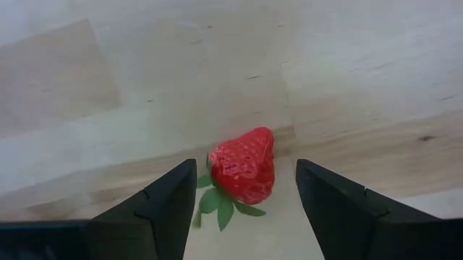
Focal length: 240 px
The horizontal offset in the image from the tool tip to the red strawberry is 0.006 m left.
